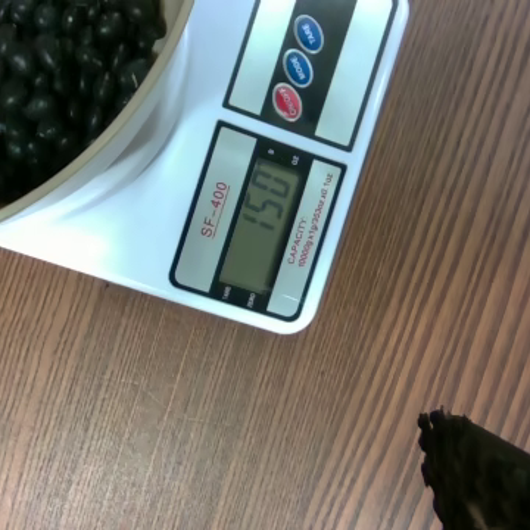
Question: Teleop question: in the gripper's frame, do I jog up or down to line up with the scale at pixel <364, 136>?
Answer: up

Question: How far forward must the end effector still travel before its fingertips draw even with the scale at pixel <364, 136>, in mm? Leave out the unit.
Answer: 126

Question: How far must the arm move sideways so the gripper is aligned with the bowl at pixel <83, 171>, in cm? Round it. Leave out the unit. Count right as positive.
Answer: -3

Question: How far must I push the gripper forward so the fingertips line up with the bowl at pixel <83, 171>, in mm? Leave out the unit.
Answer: 40

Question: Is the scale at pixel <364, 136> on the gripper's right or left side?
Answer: right

